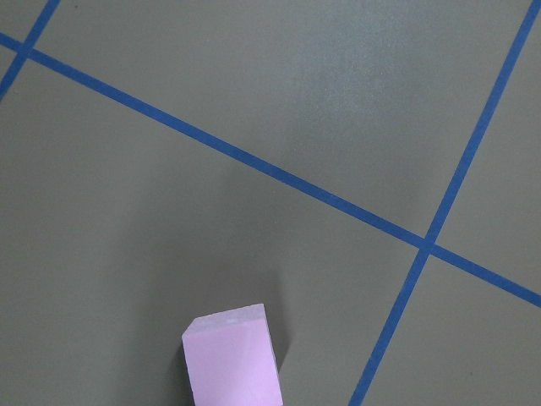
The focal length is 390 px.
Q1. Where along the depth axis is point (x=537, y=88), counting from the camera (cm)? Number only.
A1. 36.0

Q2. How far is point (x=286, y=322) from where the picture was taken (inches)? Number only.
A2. 13.3

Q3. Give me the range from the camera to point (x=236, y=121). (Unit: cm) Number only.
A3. 35.0

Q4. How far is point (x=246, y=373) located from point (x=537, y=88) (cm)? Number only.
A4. 35.8

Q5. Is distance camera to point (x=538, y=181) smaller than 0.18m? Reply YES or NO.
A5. NO.

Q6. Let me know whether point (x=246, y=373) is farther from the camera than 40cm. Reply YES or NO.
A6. NO.

